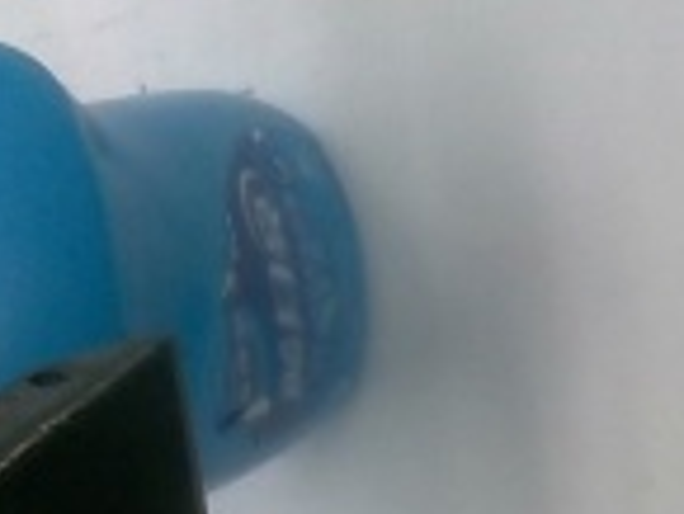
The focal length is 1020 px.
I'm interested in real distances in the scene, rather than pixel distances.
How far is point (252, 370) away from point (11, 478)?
0.133 m

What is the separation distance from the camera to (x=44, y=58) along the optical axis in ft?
1.058

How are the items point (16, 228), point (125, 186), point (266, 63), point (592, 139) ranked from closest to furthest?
point (16, 228)
point (125, 186)
point (592, 139)
point (266, 63)

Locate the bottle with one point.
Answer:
(68, 275)

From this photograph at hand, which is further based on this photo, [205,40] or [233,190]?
[205,40]

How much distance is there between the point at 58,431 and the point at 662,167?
9.12 inches

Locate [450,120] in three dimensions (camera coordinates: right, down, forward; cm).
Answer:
(3.2, -3.9, 29.6)

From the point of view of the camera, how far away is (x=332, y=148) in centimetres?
30.4

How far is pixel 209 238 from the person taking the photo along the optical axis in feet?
0.661

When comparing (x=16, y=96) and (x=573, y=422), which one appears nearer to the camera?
(x=16, y=96)

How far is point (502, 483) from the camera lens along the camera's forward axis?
0.298 m

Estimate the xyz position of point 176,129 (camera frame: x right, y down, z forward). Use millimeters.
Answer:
(-31, -25, 218)

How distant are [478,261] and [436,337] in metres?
0.025

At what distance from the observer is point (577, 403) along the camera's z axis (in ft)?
0.957

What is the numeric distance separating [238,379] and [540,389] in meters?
0.118

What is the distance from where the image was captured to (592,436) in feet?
0.956

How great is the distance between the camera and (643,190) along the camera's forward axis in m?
0.284

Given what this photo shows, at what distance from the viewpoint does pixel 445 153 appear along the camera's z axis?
297mm
